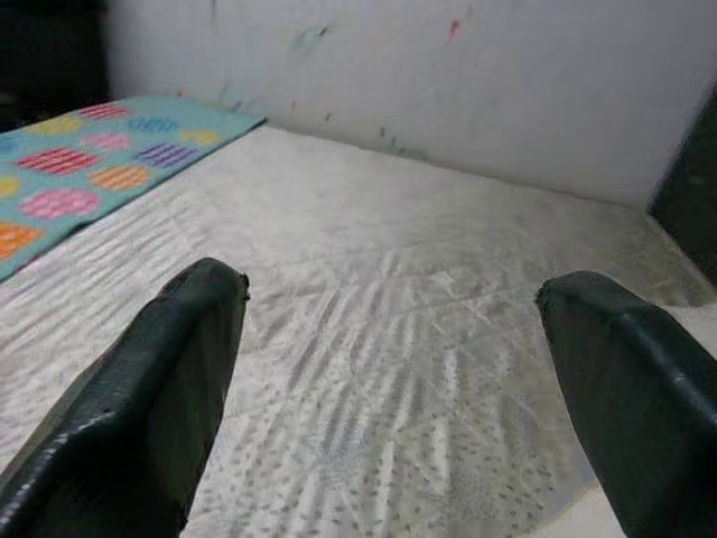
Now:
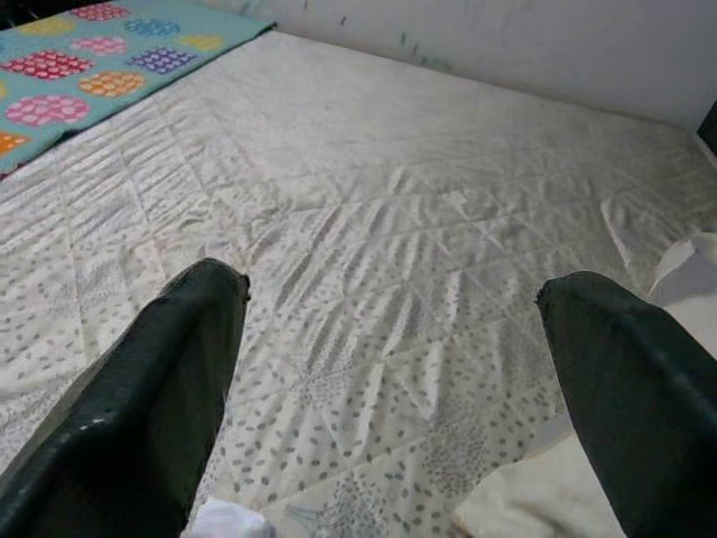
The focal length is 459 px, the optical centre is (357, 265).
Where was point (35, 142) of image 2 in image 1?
[48, 235]
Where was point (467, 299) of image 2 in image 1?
[465, 375]
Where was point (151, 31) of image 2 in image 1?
[152, 129]
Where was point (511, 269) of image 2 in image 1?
[501, 344]
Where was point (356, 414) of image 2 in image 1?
[374, 492]
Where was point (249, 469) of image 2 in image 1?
out of view
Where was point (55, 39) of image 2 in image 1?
[63, 137]
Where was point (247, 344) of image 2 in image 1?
[264, 426]
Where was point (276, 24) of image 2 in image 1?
[266, 120]
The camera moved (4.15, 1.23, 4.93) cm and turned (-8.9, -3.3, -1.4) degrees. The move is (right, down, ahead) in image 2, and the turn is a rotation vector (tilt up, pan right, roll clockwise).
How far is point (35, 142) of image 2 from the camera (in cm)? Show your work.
Same point in image 1: (48, 235)
Lens distortion: small
Without the rotation = (48, 235) rotated by (8.9, 3.3, 1.4) degrees = (80, 157)
Parallax in x = 80 - 35 = 45 px
Pixels from centre = 80 - 357 = -277 px
Depth = (focal length * move right - pixels from centre * move ahead) / parallax = (459 * 4.15 - (-277) * 4.93) / 45 = (1904.85 - (-1365.61)) / 45 = 3270.46 / 45 = 72.7 cm
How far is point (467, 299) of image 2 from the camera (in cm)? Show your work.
Same point in image 1: (465, 375)
Lens distortion: small
Without the rotation = (465, 375) rotated by (8.9, 3.3, 1.4) degrees = (488, 306)
Parallax in x = 488 - 467 = 21 px
Pixels from centre = 488 - 357 = 131 px
Depth = (focal length * move right - pixels from centre * move ahead) / parallax = (459 * 4.15 - 131 * 4.93) / 21 = (1904.85 - 645.83) / 21 = 1259.02 / 21 = 60.0 cm
